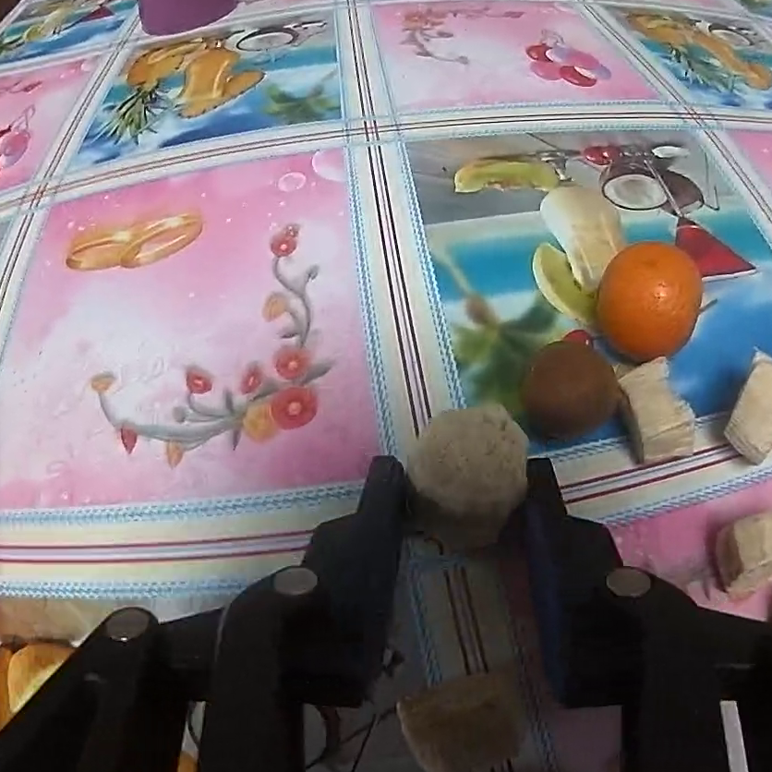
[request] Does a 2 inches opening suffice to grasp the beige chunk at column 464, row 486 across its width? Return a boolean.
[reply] true
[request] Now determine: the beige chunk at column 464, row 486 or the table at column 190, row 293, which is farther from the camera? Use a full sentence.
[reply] Seen from the camera, of the beige chunk at column 464, row 486 and the table at column 190, row 293 the further one is the table.
